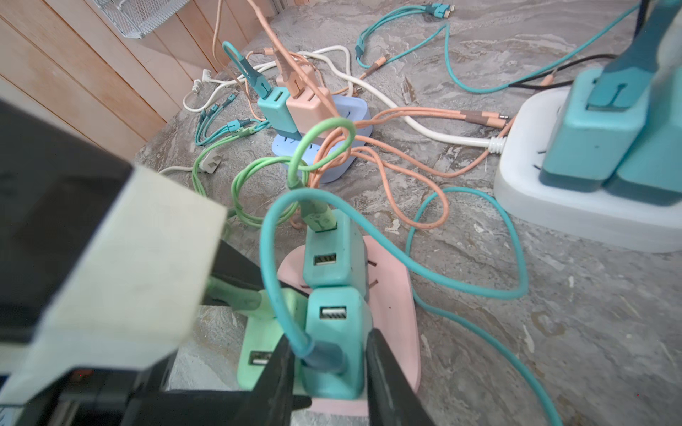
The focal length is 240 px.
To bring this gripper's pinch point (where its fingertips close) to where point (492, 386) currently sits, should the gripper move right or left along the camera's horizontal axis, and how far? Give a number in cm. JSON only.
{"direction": "right", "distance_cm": 9.3}

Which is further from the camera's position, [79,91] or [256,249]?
[79,91]

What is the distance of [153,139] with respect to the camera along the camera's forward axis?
1.720 feet

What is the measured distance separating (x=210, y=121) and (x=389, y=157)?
36.4cm

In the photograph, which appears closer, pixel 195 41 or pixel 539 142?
pixel 539 142

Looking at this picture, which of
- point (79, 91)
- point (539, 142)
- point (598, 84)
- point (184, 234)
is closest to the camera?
point (184, 234)

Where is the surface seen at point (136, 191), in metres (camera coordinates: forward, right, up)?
(0.047, -0.037, 0.003)

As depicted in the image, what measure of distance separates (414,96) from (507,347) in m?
0.240

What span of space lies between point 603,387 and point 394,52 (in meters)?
0.366

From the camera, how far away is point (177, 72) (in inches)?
23.47

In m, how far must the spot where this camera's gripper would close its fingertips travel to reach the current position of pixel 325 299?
0.019

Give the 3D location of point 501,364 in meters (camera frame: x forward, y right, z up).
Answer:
(0.133, 0.099, -0.082)

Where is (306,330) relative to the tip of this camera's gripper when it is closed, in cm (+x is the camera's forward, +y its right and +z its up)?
(1.1, -0.7, -0.1)

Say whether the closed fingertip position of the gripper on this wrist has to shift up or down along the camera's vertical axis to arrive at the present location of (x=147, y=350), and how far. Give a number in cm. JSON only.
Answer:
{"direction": "up", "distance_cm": 2.5}

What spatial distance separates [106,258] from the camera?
0.040m

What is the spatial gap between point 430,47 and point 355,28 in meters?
0.177

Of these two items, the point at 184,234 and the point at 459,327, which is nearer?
the point at 184,234

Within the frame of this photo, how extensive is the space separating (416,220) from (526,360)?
0.100 m

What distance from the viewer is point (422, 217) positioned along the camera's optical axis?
7.72 inches

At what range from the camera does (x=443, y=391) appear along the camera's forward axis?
0.449ft

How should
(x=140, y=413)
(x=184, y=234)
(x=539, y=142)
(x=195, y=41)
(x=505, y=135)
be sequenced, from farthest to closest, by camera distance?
(x=195, y=41), (x=505, y=135), (x=539, y=142), (x=140, y=413), (x=184, y=234)

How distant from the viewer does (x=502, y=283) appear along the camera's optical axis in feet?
0.500

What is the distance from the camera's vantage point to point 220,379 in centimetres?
19.0

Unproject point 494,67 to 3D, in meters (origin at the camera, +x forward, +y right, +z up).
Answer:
(0.251, 0.180, 0.138)

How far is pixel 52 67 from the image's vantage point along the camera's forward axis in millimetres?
454

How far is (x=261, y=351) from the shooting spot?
0.106m

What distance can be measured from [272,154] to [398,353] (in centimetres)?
26.2
